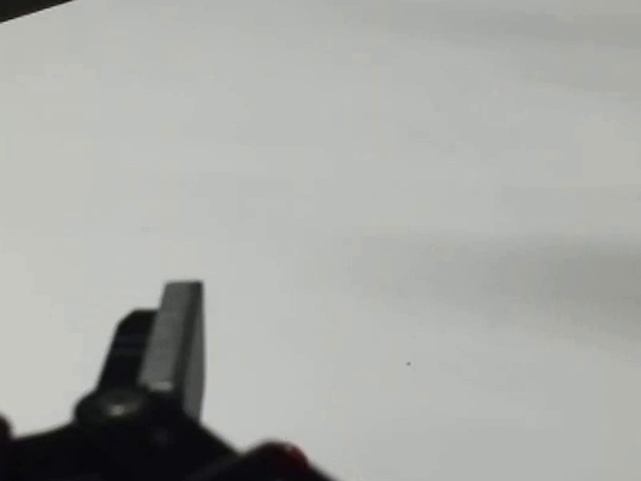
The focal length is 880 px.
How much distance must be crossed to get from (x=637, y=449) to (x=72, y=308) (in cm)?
28.5

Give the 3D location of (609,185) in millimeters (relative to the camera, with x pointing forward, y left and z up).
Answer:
(555, -178, 34)

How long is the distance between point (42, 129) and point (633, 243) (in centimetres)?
36.9

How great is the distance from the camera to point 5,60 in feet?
2.013

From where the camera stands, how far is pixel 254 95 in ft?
1.966

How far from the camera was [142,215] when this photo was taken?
0.513 m

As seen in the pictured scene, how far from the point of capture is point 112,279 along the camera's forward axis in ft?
1.559

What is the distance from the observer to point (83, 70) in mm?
612

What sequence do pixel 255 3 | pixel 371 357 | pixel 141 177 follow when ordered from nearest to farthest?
pixel 371 357
pixel 141 177
pixel 255 3

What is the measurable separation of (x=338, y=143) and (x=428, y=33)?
0.157m

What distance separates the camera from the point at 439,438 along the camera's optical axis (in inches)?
16.36

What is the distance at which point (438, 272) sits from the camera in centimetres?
49.4

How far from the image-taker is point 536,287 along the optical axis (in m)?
0.491

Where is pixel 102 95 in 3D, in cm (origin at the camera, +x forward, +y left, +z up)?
(59.0, 14.8, 9.9)

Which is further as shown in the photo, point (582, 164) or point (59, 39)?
point (59, 39)

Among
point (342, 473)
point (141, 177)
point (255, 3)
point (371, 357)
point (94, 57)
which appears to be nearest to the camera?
point (342, 473)

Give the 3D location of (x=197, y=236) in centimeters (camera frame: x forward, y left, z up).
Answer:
(50.2, 7.1, 0.3)

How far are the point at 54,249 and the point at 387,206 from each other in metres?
0.196

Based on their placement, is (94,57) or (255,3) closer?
(94,57)

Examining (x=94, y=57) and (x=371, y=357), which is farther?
(x=94, y=57)

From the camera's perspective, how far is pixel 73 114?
0.573m

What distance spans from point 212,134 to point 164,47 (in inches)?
4.35

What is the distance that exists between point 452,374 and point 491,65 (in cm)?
28.5
